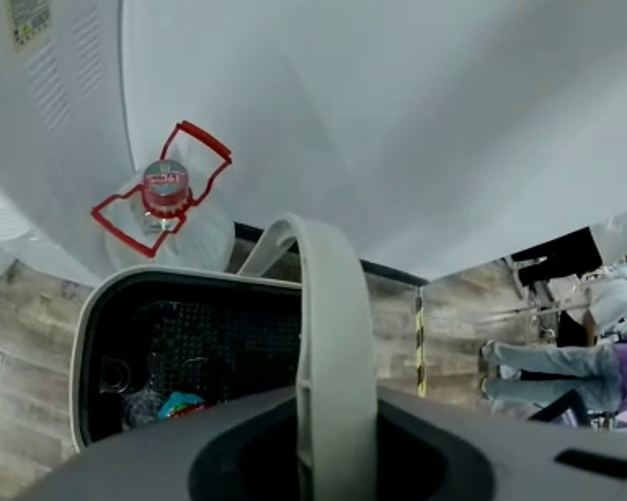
From the camera's point of view, which is nearer: the surface at (293, 199) or the surface at (458, 53)? Answer in a sentence.
Answer: Comparing the surface at (293, 199) with the surface at (458, 53), the nearer to the camera is the surface at (458, 53).
Check which of the surface at (462, 301) and the surface at (346, 136) is farther from the camera. Answer in a sentence.
Answer: In this photo, of the surface at (462, 301) and the surface at (346, 136), the more distant one is the surface at (462, 301).
what is distance of the surface at (480, 82) to the camera
A rough figure will do. Answer in a sentence.
Answer: Relative to the camera, the surface at (480, 82) sits at a depth of 28 centimeters.
Say the depth of the surface at (536, 390). A rough figure will do. Answer in a sentence.
Answer: The camera depth at the surface at (536, 390) is 97 centimeters.
How far from the camera would you say the surface at (464, 278) is? A rough figure will do. Answer in a sentence.
Answer: The estimated depth of the surface at (464, 278) from the camera is 149 centimeters.
Estimate the distance that separates the surface at (536, 390) and the surface at (346, 136). A rough figure will do. Answer in a sentence.
Answer: The surface at (536, 390) and the surface at (346, 136) are 167 centimeters apart.
